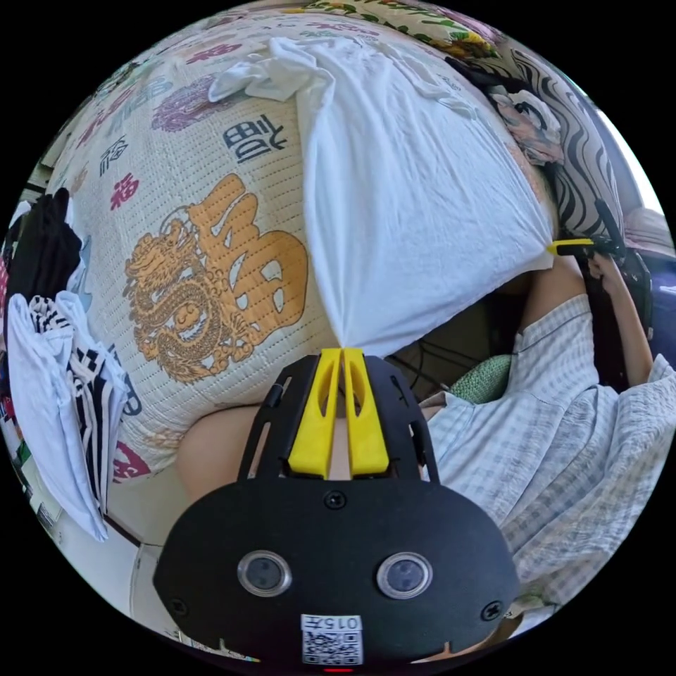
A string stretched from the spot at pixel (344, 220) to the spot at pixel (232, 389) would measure 24.5 cm.
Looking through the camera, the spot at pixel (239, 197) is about 17.0 cm away.
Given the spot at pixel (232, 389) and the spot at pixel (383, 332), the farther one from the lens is the spot at pixel (383, 332).
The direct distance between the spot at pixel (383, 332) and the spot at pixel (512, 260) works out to 36.8 cm.
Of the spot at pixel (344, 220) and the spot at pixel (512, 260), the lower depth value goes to the spot at pixel (344, 220).
